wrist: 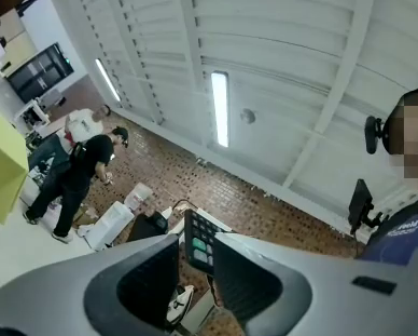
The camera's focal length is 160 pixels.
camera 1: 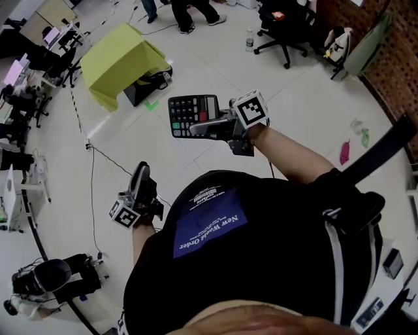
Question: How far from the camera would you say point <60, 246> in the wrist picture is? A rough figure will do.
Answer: 1.5 m.

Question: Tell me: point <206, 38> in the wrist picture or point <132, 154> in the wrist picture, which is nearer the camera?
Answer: Point <206, 38> in the wrist picture.

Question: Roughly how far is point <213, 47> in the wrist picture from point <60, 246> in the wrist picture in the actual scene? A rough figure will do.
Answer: 3.1 m.

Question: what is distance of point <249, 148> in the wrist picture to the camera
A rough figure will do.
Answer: 2.8 m.

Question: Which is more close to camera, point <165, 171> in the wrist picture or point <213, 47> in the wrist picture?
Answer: Point <213, 47> in the wrist picture.

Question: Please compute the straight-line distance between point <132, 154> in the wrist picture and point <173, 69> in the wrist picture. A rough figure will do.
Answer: 2.0 m.

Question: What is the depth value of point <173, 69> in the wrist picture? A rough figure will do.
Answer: 2.3 m.

